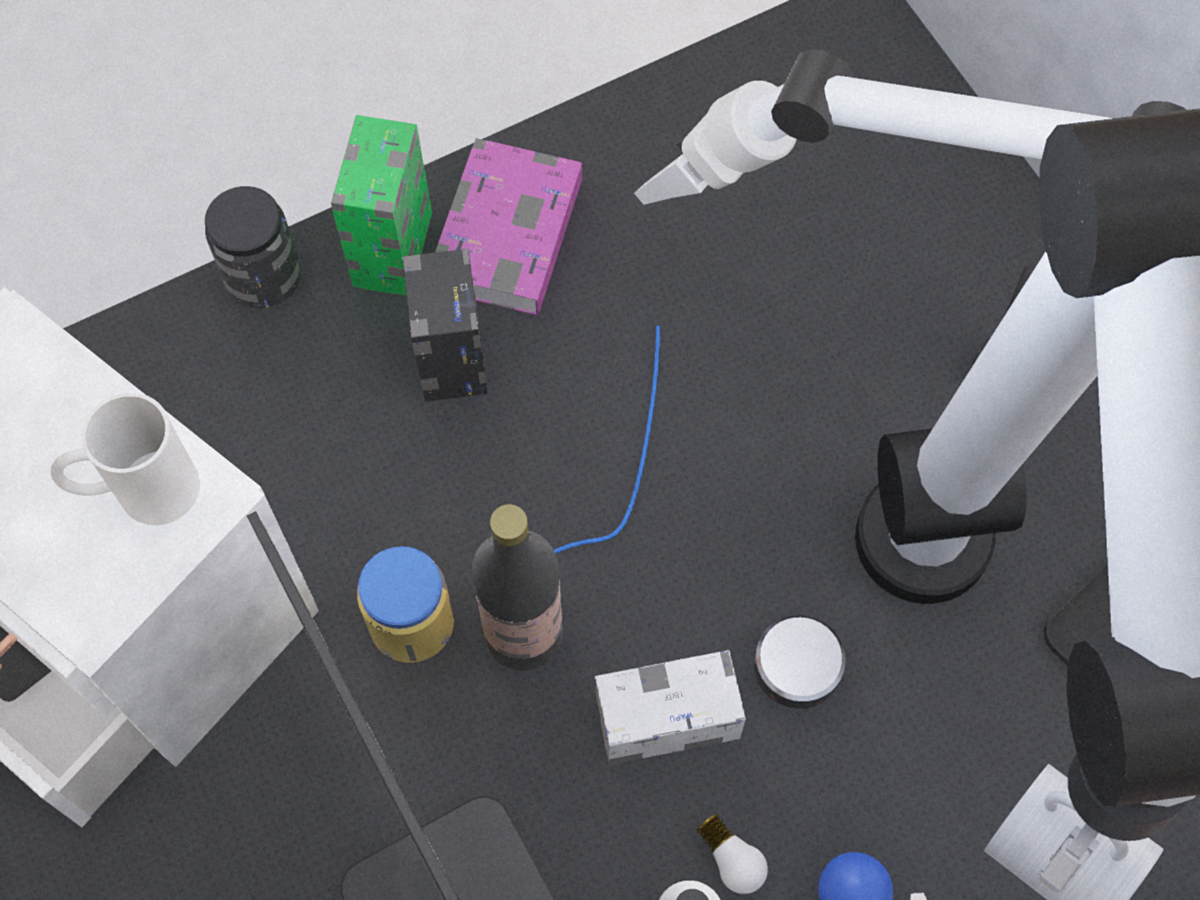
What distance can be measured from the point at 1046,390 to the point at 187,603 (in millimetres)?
708

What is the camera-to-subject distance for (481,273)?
1822mm

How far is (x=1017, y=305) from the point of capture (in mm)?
1207

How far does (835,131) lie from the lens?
193.3 centimetres

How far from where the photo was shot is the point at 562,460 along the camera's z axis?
1.775 metres

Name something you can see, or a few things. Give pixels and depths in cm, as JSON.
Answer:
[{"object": "book", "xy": [511, 221], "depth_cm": 184.7}, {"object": "box", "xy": [444, 324], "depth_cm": 167.4}]

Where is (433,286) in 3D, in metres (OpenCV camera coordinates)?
(-0.161, -0.158, 1.690)

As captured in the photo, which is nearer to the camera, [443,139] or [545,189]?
[545,189]

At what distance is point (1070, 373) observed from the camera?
1.202 meters

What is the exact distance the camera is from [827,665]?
1652 mm

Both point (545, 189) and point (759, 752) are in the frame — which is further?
point (545, 189)

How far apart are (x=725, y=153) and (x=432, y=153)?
54.17 inches

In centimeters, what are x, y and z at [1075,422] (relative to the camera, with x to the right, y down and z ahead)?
(48.8, -2.8, 179.1)

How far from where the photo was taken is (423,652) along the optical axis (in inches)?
65.50

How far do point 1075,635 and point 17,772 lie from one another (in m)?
0.989

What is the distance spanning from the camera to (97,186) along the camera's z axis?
2.879 meters

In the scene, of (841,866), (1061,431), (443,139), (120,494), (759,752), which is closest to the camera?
(120,494)

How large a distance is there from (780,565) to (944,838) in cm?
30.4
